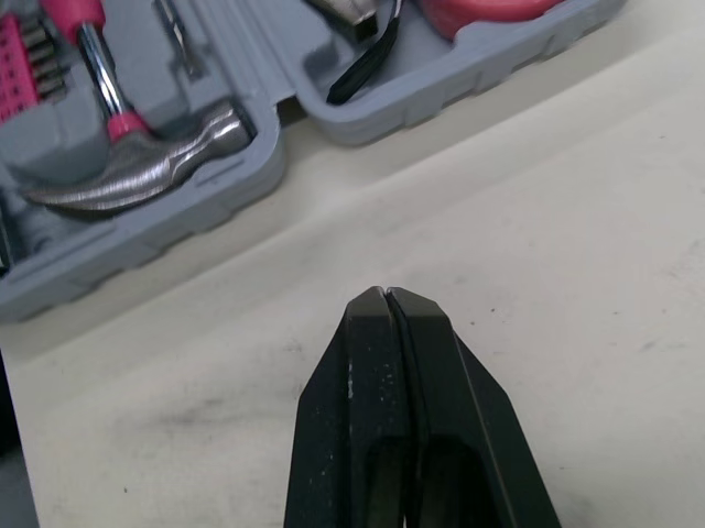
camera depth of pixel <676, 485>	10 centimeters
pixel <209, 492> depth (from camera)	12 centimeters
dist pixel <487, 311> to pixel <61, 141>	15 centimeters
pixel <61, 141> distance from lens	14 centimeters
